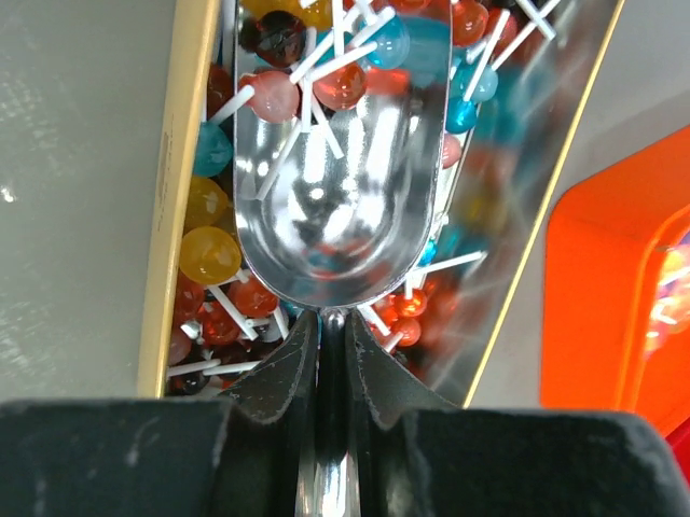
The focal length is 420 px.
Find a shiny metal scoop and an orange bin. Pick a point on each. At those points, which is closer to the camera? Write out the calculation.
Shiny metal scoop: at (336, 234), depth ≈ 13.6 cm
Orange bin: at (617, 296), depth ≈ 21.2 cm
Comparison: 13.6 < 21.2
Closer: shiny metal scoop
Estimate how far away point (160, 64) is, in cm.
11.8
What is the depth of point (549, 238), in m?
0.236
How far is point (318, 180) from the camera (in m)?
0.136
